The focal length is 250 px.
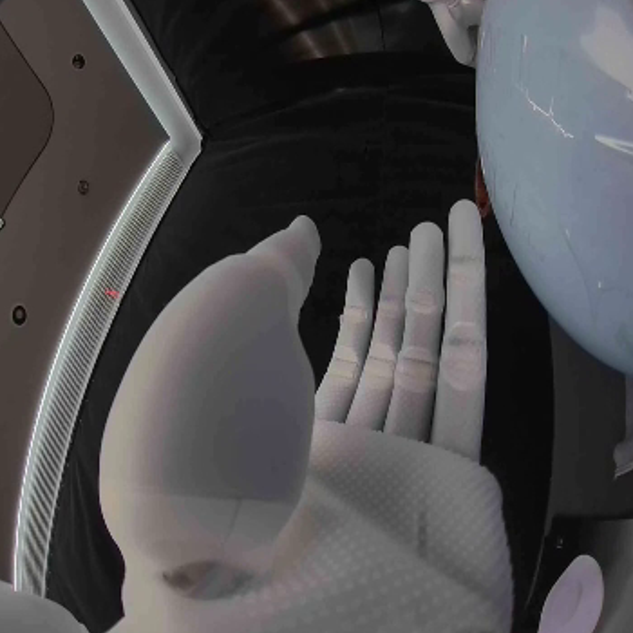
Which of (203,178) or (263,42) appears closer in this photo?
(263,42)

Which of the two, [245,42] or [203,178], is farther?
[203,178]

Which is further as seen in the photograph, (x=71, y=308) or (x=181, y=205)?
(x=181, y=205)

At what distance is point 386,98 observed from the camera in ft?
3.297

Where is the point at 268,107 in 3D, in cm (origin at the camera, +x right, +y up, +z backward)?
(-26.3, 99.1, -122.3)

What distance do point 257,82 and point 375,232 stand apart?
3.352 feet

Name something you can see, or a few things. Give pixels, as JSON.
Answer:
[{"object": "pale blue balloon", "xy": [595, 120]}]

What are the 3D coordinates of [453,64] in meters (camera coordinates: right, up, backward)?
(0.704, 0.962, -0.853)

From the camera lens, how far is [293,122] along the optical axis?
1.143 meters

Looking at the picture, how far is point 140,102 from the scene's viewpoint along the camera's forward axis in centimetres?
92.1

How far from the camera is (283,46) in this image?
3.086ft

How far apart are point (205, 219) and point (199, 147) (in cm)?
66.0

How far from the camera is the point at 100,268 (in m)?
0.925

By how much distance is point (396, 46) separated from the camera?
0.870 m

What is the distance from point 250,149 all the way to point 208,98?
0.446 meters

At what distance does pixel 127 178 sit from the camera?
3.223ft

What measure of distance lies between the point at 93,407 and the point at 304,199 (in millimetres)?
1283

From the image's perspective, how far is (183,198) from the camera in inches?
48.69
